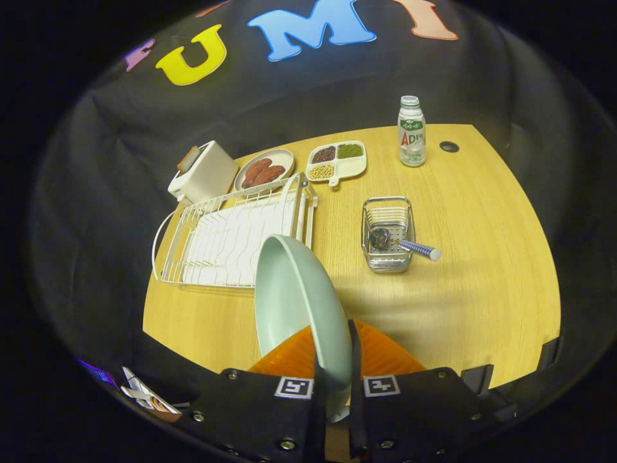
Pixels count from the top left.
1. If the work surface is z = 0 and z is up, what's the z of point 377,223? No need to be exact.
Point 377,223 is 27 mm above the work surface.
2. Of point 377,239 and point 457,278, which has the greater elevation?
The one that's higher is point 377,239.
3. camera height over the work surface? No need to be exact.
The camera is 346 mm above the work surface.
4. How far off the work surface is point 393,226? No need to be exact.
Point 393,226 is 17 mm above the work surface.
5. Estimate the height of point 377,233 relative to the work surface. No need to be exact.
Point 377,233 is 24 mm above the work surface.
